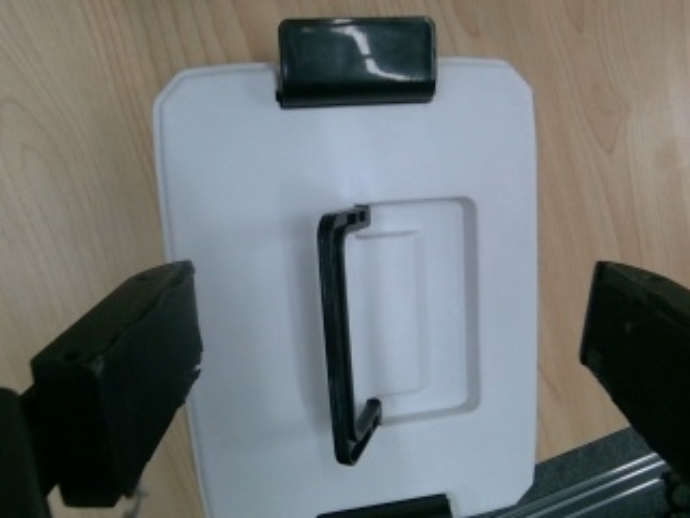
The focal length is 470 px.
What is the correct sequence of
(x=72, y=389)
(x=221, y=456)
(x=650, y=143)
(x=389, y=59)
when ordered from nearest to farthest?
(x=72, y=389) < (x=389, y=59) < (x=221, y=456) < (x=650, y=143)

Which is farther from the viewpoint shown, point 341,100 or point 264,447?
point 264,447

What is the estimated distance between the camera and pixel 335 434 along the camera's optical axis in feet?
0.598

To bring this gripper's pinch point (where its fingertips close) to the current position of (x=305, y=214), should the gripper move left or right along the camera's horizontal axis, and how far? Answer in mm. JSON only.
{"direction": "left", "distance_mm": 29}

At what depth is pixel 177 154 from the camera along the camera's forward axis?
200mm

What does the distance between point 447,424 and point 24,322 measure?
0.695 feet

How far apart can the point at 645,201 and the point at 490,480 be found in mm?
179

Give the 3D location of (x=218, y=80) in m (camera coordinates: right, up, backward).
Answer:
(-0.053, 0.075, -0.198)

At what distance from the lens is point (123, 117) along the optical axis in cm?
22.0

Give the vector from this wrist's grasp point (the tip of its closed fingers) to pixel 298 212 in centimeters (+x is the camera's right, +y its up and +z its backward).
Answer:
(-3.1, 2.7, -9.9)

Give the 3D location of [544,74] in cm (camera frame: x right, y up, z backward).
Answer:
(10.6, 9.8, -24.6)

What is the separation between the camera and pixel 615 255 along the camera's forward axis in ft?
0.878

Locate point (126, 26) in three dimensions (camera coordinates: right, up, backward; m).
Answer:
(-0.100, 0.106, -0.215)

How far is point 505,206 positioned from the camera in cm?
22.4

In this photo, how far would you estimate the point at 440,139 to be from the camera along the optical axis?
0.700 feet

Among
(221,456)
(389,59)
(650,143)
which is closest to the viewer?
(389,59)

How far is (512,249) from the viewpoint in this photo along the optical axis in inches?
8.96

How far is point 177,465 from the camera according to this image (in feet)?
0.815

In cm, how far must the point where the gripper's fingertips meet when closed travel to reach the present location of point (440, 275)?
11.9

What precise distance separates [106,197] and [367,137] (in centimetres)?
12.7

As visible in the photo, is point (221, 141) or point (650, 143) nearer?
point (221, 141)

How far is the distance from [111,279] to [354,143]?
13.5cm

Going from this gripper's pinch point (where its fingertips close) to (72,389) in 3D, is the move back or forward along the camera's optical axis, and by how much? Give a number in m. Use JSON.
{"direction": "back", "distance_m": 0.049}

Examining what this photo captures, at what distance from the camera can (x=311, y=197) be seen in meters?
0.210

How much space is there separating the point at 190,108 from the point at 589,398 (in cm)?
27.1

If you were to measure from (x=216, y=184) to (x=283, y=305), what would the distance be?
6.1 centimetres

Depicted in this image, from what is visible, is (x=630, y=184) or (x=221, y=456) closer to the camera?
(x=221, y=456)
